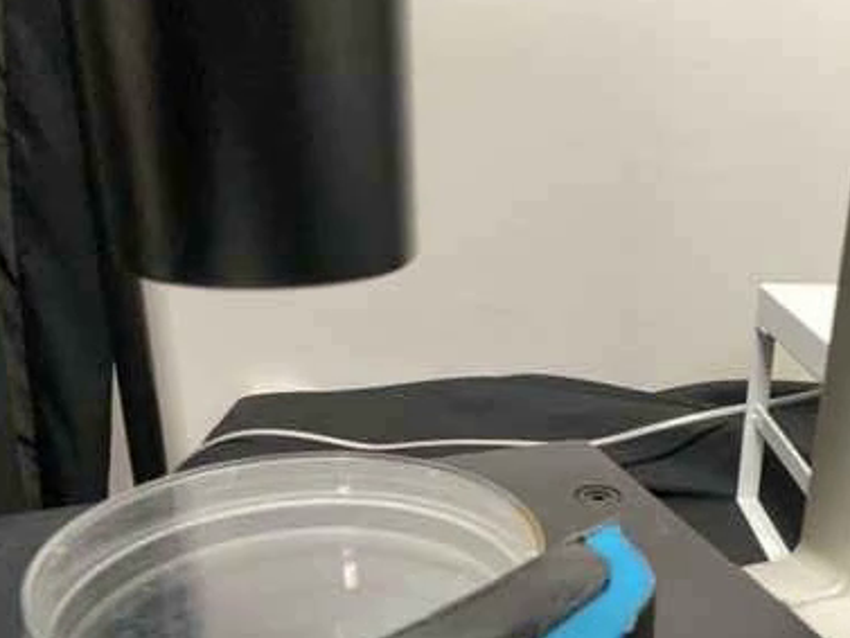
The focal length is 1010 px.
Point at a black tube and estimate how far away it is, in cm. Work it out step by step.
Position in the image: (240, 52)
Edge pixels: (86, 111), (400, 99)
Size in the image = √((400 − 86)² + (111 − 99)²) = 314 px
Actual size ≈ 4.1 cm
Depth = focal length × actual size ÷ size in the image = 1010 × 4.1 ÷ 314 = 13.2 cm
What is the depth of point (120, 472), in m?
0.940
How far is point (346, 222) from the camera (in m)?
0.137
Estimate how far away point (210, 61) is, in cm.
12.4
